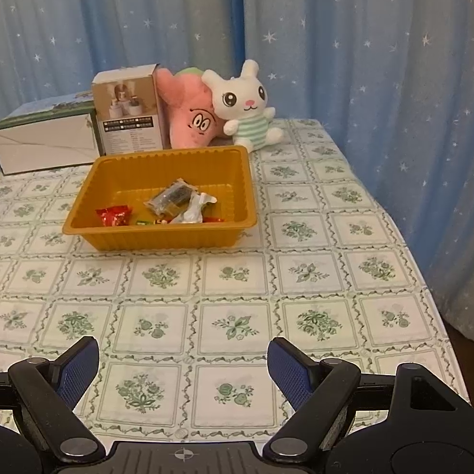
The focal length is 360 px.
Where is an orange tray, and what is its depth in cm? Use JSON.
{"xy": [220, 171], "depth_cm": 61.1}
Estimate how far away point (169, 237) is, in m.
0.495
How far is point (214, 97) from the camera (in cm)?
66.5
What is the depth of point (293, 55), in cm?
73.3
